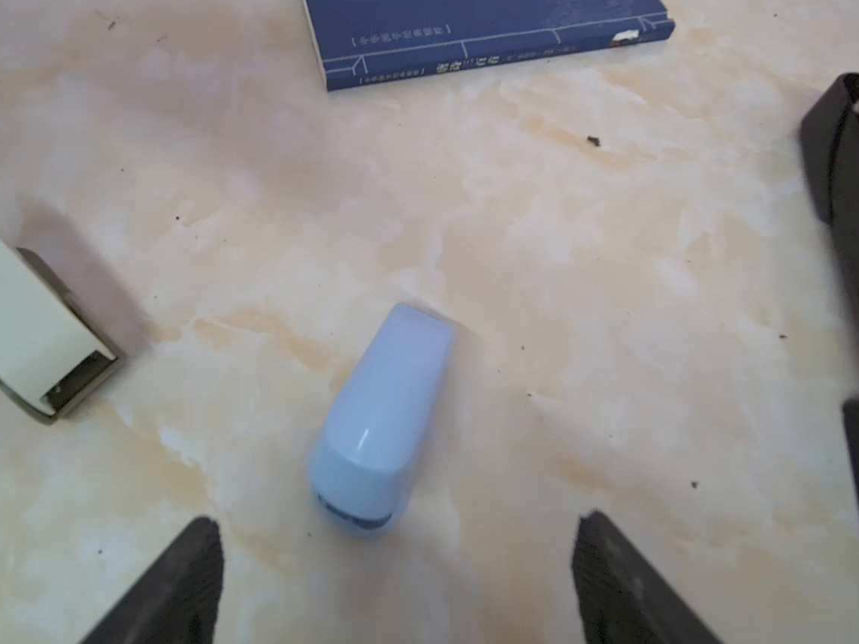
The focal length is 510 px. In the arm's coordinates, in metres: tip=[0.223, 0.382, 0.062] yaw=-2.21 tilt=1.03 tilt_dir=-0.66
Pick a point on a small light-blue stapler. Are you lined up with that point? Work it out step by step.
Small light-blue stapler: pixel (385, 420)
Going straight down, the gripper lands at: (381, 562)
Offset right in the picture ≈ 0.000 m
Offset up in the picture ≈ 0.027 m
Picture right, in the arm's axes = (cos(yaw), sin(yaw)) = (cos(-2.21), sin(-2.21)) = (-0.597, -0.803)
Picture up, in the arm's axes = (-sin(yaw), cos(yaw)) = (0.803, -0.597)
Move = offset right × picture right + offset up × picture up = 0.000 × (-0.597, -0.803) + 0.027 × (0.803, -0.597) = (0.022, -0.016) m
New position = tip + move = (0.223, 0.382) + (0.022, -0.016) = (0.245, 0.366) m
Distance to move = √(0.022² + (-0.016)²) = 0.027 m
Lined up (within 0.02 m)? 0.027 ≥ 0.02, so no
